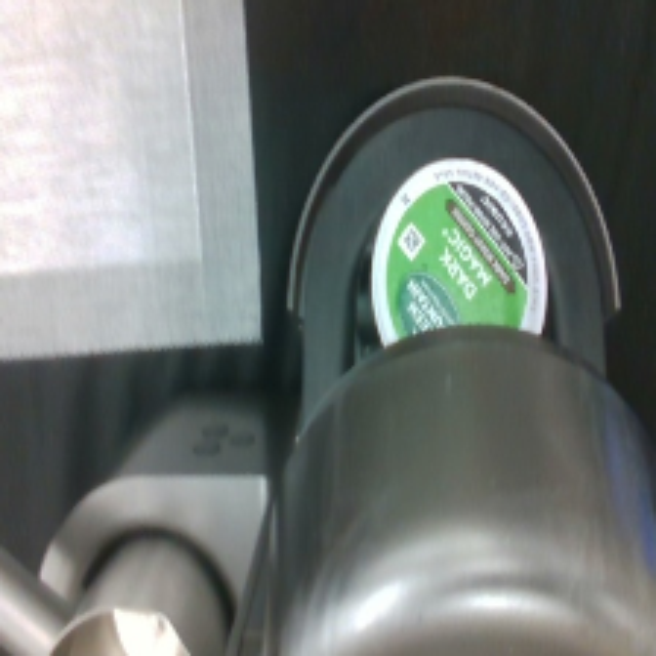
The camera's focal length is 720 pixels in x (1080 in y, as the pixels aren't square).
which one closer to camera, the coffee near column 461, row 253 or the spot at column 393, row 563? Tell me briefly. Should be the spot at column 393, row 563.
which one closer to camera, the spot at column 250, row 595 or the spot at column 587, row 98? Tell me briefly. Should be the spot at column 250, row 595.
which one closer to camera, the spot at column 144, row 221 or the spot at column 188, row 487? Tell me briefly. Should be the spot at column 188, row 487.
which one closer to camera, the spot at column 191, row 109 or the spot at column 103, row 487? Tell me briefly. Should be the spot at column 103, row 487.
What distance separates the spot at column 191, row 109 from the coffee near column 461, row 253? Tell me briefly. Approximately 328 millimetres.
